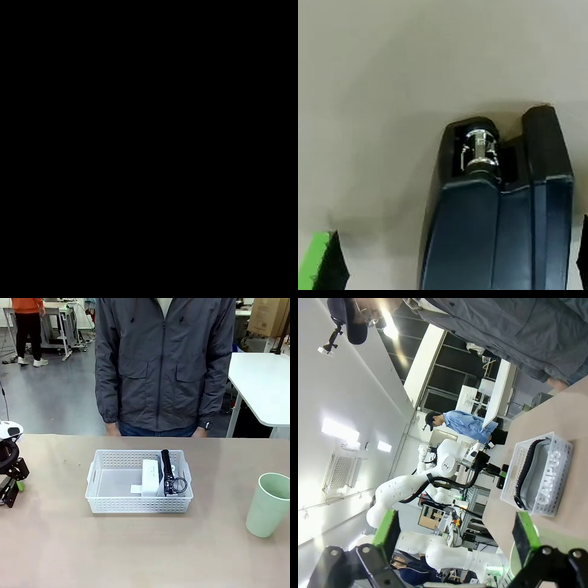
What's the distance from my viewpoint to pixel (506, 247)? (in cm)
It's roughly 11.5 centimetres from the lens.

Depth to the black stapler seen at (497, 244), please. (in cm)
11.5 centimetres, roughly.

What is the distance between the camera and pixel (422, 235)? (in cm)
Its depth is about 14.0 centimetres.

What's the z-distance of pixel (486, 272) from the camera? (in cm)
Close to 12.0 centimetres.

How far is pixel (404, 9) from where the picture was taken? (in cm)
It's 10.7 centimetres away.

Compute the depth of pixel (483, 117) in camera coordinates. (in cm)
Roughly 12.5 centimetres.

